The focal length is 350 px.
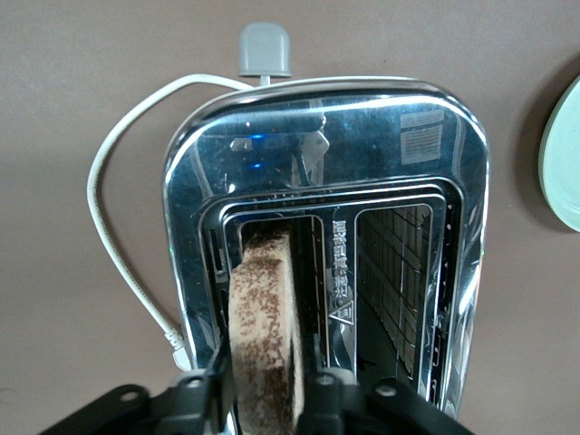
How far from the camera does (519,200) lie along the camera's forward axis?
1.213 ft

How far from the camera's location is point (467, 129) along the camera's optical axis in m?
0.148

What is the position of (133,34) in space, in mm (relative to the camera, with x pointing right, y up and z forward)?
(-127, 149, 278)

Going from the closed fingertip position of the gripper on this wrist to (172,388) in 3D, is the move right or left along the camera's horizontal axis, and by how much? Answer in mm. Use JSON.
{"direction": "left", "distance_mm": 29}

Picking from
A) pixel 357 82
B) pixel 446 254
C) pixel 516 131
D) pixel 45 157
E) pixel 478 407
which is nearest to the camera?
pixel 357 82

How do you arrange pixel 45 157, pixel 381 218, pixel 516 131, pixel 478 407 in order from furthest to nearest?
pixel 478 407
pixel 516 131
pixel 45 157
pixel 381 218

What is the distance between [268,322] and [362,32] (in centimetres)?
27.3

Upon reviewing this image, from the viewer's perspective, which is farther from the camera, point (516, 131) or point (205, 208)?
point (516, 131)

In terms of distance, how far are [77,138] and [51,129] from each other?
2.1 centimetres

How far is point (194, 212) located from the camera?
0.484 ft

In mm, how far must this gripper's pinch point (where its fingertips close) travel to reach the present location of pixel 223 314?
29

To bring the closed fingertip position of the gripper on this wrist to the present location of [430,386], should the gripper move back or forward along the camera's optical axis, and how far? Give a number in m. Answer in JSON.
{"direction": "forward", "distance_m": 0.037}

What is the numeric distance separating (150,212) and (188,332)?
19.3cm

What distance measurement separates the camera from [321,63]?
0.303 metres

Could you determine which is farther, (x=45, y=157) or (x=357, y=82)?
(x=45, y=157)

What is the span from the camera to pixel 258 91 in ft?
0.465

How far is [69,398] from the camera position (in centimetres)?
38.7

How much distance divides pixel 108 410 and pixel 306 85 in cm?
13.1

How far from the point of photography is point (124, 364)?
0.381 meters

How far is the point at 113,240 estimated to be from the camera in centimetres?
33.3

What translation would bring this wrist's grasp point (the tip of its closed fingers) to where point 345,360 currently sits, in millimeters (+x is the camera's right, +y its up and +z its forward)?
(38, -11, 20)

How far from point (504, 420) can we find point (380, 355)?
1.344ft

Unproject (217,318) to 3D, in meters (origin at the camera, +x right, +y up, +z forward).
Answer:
(-0.035, -0.046, 0.164)

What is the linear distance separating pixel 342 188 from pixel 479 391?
45.2cm

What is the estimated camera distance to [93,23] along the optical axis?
272 millimetres

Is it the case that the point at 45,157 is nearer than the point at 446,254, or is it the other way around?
the point at 446,254

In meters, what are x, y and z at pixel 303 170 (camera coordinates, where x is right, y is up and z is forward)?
(0.004, 0.021, 0.145)
